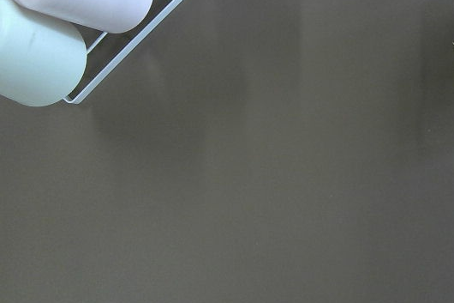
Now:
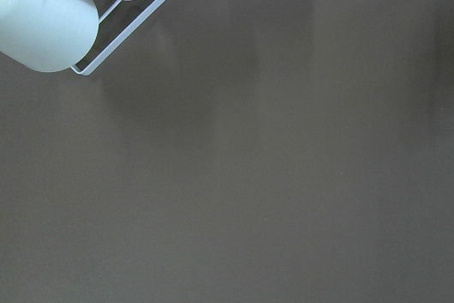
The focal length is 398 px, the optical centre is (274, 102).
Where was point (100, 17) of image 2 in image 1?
[88, 49]
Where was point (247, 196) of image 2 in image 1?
[238, 221]
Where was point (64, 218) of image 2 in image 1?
[57, 246]
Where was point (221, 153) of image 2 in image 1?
[212, 178]
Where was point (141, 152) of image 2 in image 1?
[132, 179]
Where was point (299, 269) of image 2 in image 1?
[291, 292]
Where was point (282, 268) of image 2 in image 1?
[274, 292]
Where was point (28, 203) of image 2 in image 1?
[21, 231]
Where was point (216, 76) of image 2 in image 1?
[205, 102]
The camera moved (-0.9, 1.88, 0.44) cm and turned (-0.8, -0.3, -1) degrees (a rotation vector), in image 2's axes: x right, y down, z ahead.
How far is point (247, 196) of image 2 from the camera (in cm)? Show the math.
Same point in image 1: (238, 221)
Lens distortion: small
Without the rotation = (238, 221) rotated by (0.8, 0.3, 1) degrees = (238, 214)
Parallax in y = 214 − 196 = 18 px
Pixels from centre = 214 − 102 = 112 px
Depth = (focal length × move down − pixels from centre × move ahead) / parallax = (398 × 1.88 − 112 × 0.44) / 18 = (748.24 − 49.28) / 18 = 698.96 / 18 = 38.8 cm
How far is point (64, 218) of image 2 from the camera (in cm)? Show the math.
Same point in image 1: (57, 246)
Lens distortion: small
Without the rotation = (57, 246) rotated by (0.8, 0.3, 1) degrees = (58, 236)
Parallax in y = 236 − 218 = 18 px
Pixels from centre = 236 − 102 = 134 px
Depth = (focal length × move down − pixels from centre × move ahead) / parallax = (398 × 1.88 − 134 × 0.44) / 18 = (748.24 − 58.96) / 18 = 689.28 / 18 = 38.3 cm
